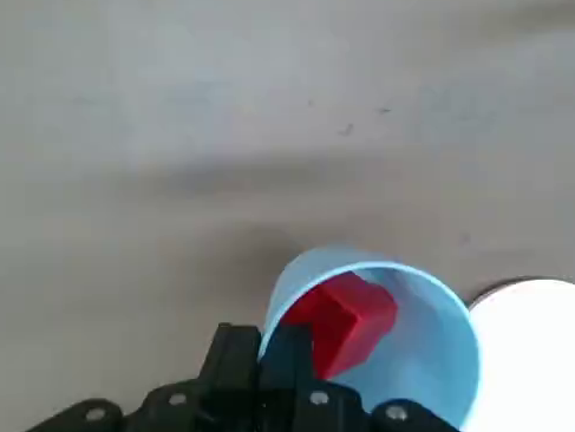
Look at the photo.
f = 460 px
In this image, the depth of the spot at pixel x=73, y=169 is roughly 35.4 cm.
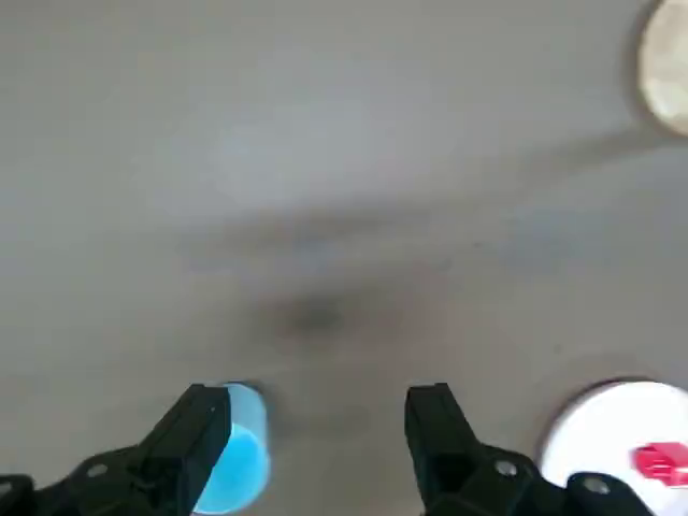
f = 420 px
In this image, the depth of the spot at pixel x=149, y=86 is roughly 32.9 cm.
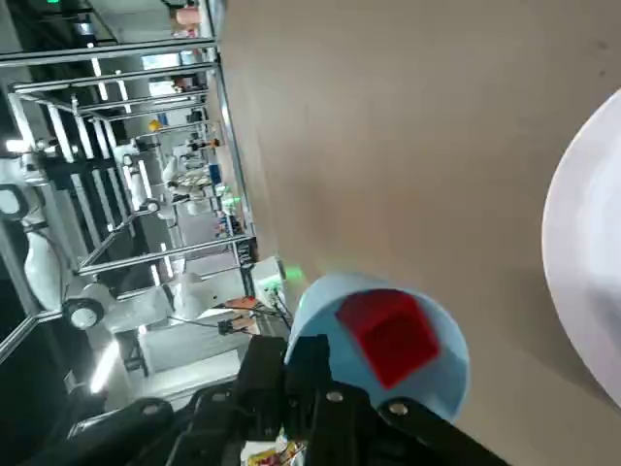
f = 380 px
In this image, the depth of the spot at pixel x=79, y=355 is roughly 483.2 cm.
